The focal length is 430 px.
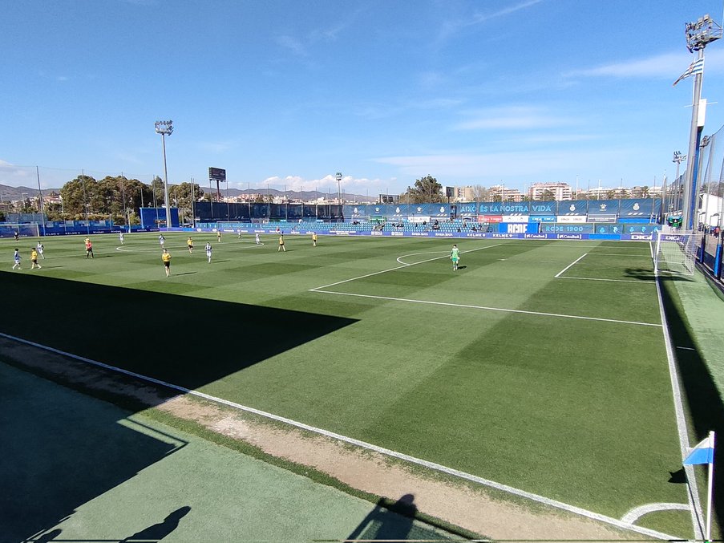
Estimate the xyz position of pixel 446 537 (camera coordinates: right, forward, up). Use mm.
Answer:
(1013, 5280, -3224)

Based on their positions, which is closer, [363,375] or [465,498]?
[465,498]

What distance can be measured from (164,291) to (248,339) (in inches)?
387

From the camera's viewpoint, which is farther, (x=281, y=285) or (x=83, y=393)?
(x=281, y=285)

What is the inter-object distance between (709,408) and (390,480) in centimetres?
702

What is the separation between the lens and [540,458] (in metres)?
6.95

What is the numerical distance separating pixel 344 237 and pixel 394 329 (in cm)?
4617

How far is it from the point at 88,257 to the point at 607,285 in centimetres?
3780

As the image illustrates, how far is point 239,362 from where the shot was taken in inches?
449

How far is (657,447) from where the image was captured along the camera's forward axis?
7316 mm

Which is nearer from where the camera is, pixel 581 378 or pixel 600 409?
pixel 600 409

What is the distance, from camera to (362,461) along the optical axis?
22.5 ft

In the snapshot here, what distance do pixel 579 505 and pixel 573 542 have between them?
2.59 ft

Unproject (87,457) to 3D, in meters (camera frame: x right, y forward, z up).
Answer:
(-4.49, 6.99, -3.04)

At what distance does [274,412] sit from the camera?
8538mm

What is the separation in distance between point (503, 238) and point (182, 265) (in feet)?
132

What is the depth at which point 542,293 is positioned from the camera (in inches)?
794

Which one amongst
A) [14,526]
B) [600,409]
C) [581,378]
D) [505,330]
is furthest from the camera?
[505,330]

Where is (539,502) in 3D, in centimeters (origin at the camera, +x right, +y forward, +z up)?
(239, 590, -311)

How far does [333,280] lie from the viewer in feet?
78.3

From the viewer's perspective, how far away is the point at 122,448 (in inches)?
286

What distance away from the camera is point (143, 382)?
10.0m

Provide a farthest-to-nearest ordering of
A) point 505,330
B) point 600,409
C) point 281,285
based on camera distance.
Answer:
1. point 281,285
2. point 505,330
3. point 600,409
